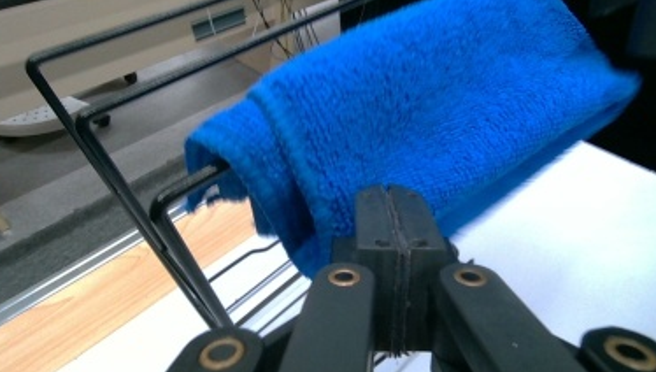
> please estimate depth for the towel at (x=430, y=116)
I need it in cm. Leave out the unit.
13.8
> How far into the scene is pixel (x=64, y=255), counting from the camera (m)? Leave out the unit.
1.179
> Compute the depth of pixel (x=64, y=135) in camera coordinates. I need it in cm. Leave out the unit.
155.9
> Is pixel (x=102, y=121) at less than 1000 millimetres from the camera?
no
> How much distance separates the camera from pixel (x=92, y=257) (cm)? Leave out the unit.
116.3
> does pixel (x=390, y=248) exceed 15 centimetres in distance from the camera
no
